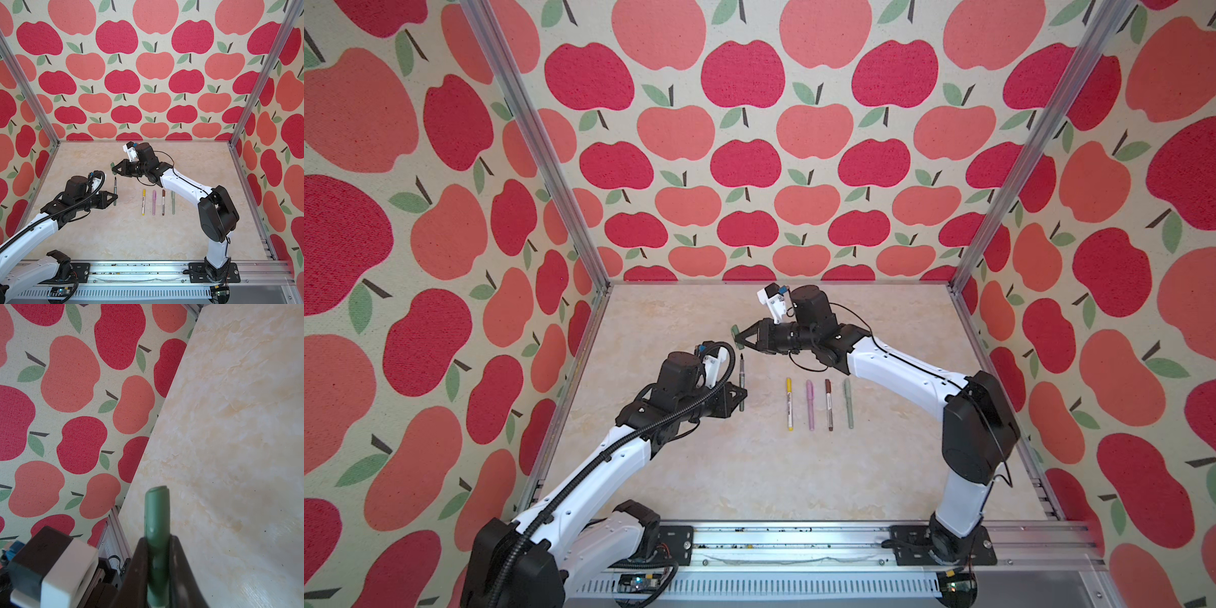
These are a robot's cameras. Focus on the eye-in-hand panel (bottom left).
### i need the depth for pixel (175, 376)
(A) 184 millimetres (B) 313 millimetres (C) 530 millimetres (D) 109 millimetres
(C)

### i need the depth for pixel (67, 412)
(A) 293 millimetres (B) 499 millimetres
(B)

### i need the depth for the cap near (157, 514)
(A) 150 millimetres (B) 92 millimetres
(B)

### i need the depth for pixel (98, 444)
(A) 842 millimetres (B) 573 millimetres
(B)

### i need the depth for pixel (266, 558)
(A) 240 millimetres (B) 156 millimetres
(A)

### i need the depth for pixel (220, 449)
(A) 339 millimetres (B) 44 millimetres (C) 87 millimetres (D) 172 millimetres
(A)

